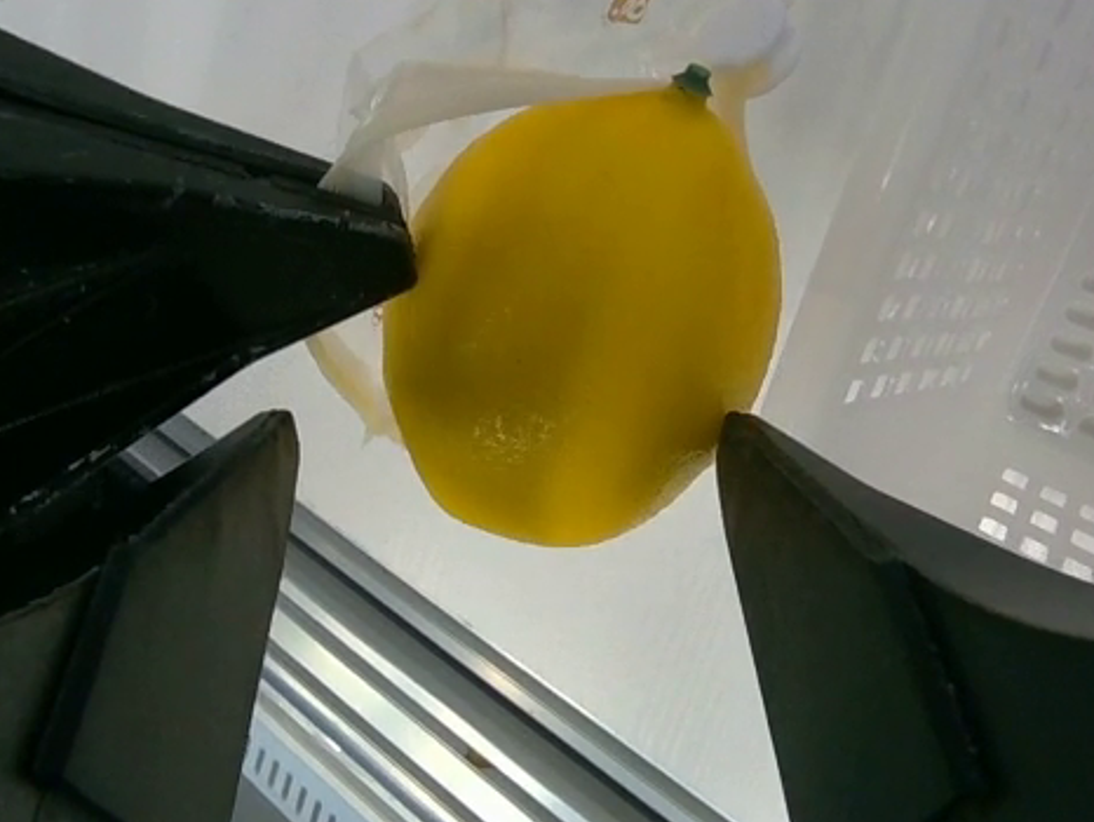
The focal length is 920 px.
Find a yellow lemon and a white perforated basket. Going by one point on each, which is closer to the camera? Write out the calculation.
Yellow lemon: pixel (581, 332), depth ≈ 13.5 cm
White perforated basket: pixel (1017, 351), depth ≈ 26.8 cm
Compare the depths: 13.5 < 26.8
Closer: yellow lemon
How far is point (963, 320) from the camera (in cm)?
27.6
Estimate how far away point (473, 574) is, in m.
0.394
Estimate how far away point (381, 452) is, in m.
0.416
